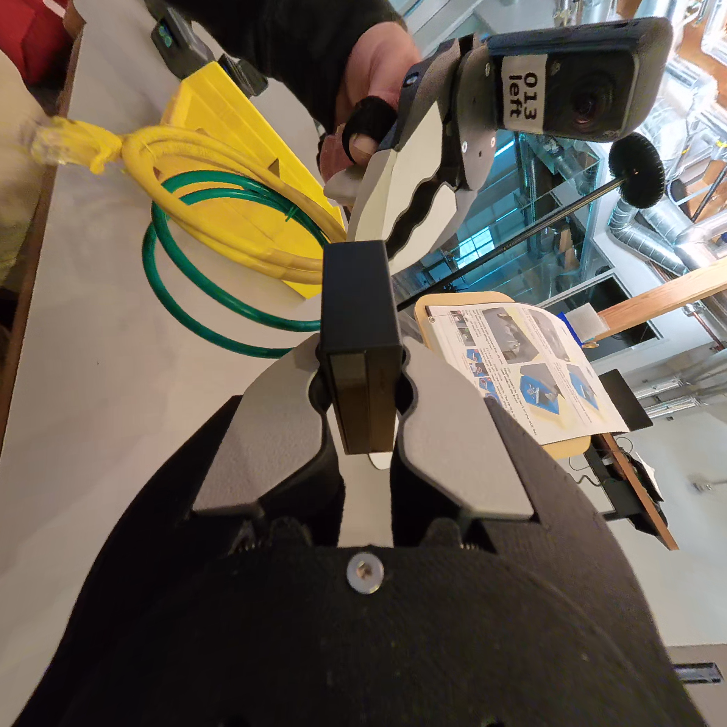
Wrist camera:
the point at <171, 409> distance to camera: 0.268m
the point at <490, 352> depth (from camera): 0.553m
depth of the point at <620, 60>: 0.139m
the point at <597, 64> distance from viewpoint: 0.146m
